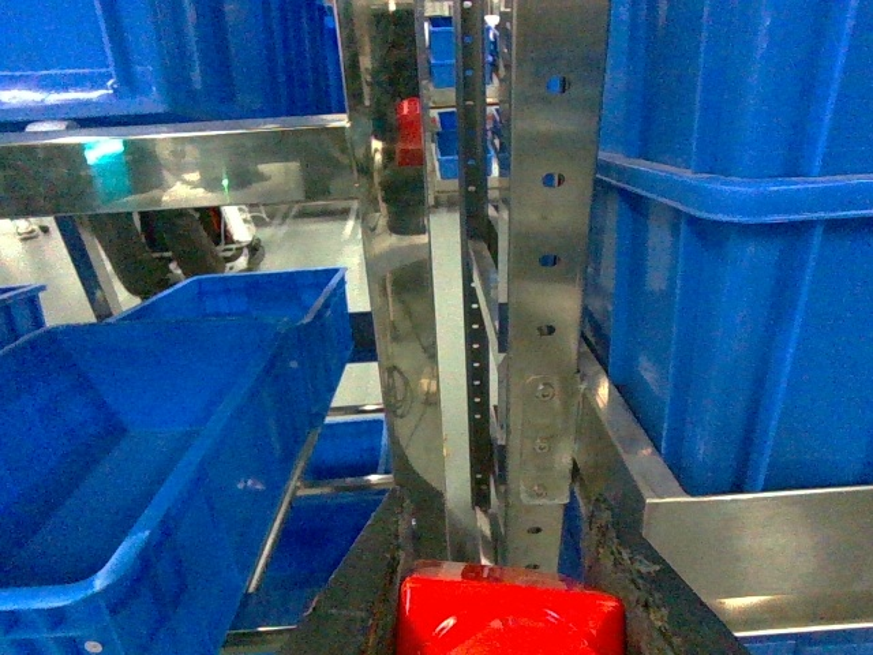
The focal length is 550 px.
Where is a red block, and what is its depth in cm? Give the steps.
Location: (513, 617)
Opposite edges: (398, 614), (624, 614)
Size in the image = 624 - 398 = 226 px
Physical size: about 2.9 cm
Depth = focal length * physical size / size in the image = 550 * 2.9 / 226 = 7.1 cm
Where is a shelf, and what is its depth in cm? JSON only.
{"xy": [546, 206], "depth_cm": 32.0}
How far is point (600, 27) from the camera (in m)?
0.267
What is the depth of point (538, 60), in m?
0.273
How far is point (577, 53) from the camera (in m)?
0.272
